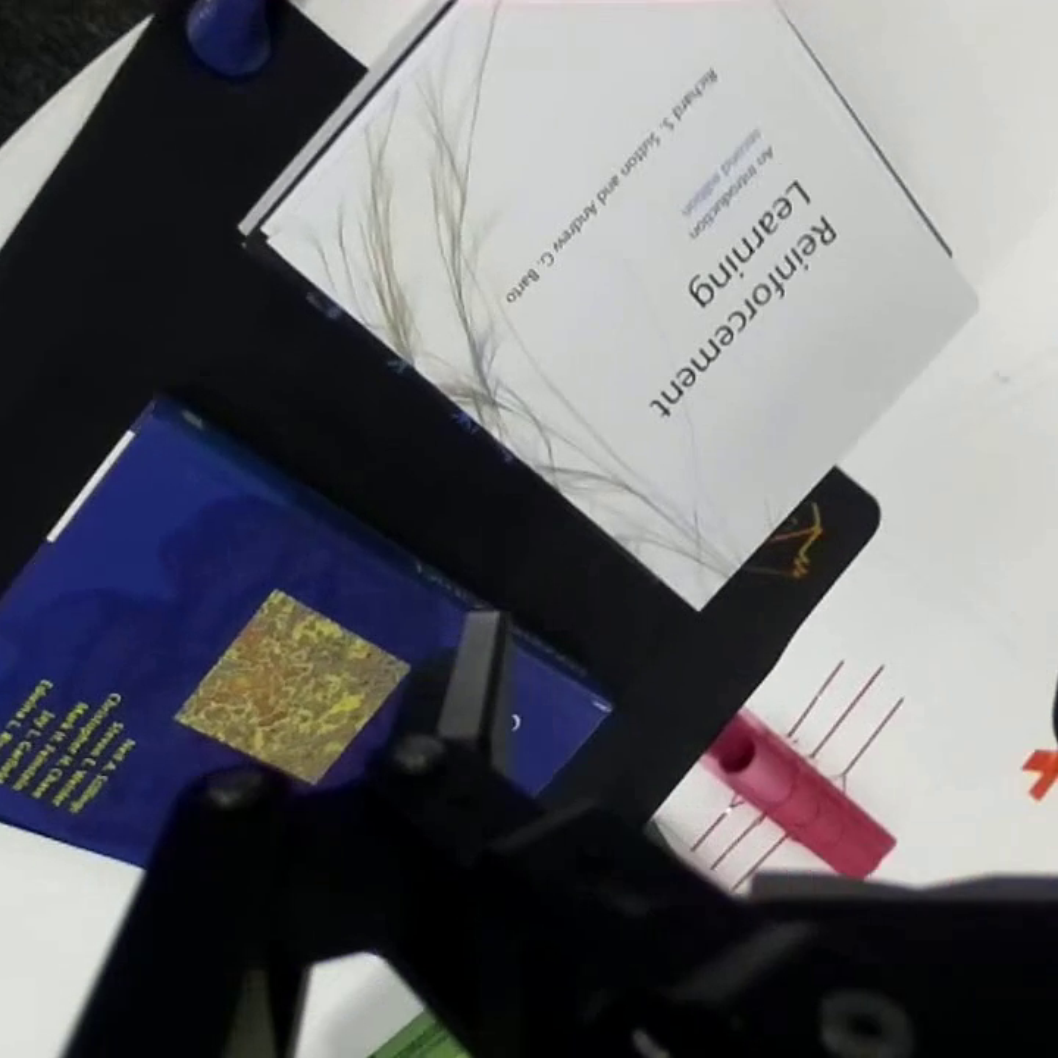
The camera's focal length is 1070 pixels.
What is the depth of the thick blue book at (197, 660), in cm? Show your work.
Actual span ≈ 20.3 cm
Edges: (64, 841), (319, 497)
Apparent span = √((319 - 64)² + (841 - 497)²) = 428 px
Distance = focal length · actual span / apparent span = 1070 · 20.3 / 428 = 50.8 cm
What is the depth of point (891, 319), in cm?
44.2
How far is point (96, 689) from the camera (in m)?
0.469
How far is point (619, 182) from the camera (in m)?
0.374
